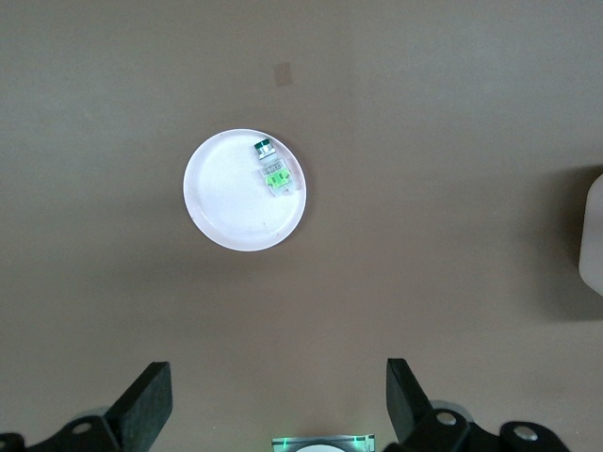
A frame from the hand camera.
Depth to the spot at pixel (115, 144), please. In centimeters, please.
Approx. 55.0 cm.
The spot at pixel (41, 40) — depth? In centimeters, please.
Approx. 51.3 cm.
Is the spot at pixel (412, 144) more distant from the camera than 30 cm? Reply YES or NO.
YES.
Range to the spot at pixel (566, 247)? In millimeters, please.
Approx. 568 mm.
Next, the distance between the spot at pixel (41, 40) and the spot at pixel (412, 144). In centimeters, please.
Approx. 54.9 cm.
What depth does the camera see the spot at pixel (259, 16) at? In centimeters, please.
Approx. 49.4 cm.
